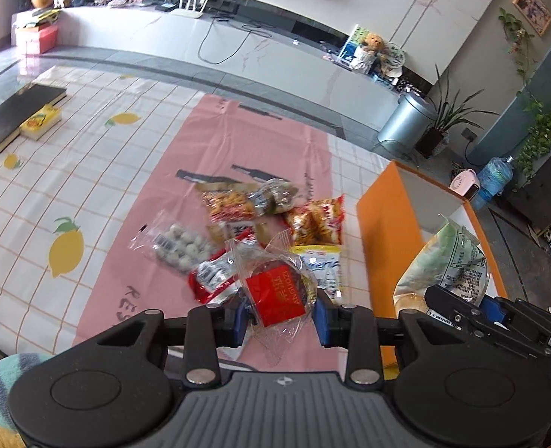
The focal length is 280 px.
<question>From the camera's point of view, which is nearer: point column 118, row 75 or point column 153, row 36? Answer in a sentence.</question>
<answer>Point column 118, row 75 is in front.</answer>
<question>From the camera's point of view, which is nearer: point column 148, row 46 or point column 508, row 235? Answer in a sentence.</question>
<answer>Point column 148, row 46 is in front.</answer>
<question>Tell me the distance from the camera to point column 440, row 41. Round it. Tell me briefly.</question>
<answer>Roughly 5 feet.</answer>
